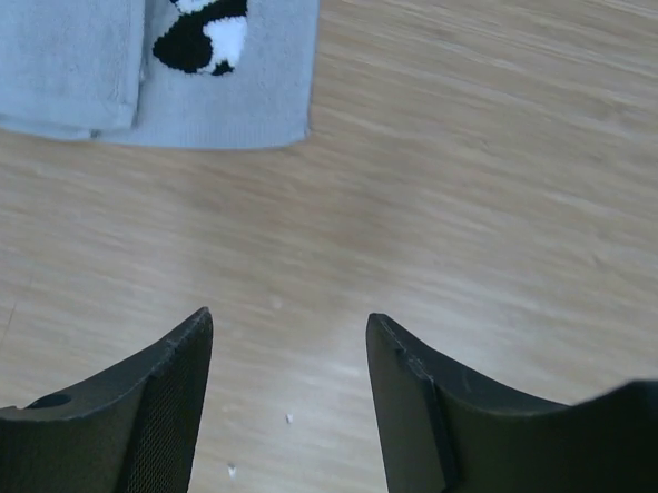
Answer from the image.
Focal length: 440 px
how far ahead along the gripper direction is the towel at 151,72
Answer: 159mm
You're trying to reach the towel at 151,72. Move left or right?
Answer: left
